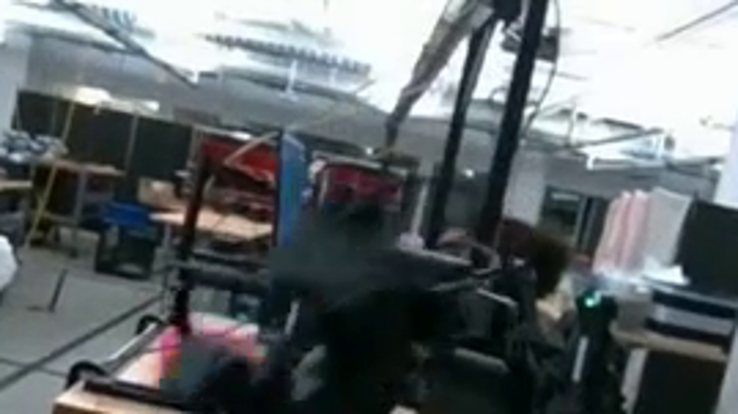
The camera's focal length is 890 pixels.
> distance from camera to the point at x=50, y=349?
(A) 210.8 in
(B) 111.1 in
A
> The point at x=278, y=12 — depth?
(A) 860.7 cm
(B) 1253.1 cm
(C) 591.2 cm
C
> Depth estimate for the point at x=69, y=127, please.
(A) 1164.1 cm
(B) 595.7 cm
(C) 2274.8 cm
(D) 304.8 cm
B
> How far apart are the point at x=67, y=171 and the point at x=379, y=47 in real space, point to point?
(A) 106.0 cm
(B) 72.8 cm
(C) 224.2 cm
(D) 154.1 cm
C
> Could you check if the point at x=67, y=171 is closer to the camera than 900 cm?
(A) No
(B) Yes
B
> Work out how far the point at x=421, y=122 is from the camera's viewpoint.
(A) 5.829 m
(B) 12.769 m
A
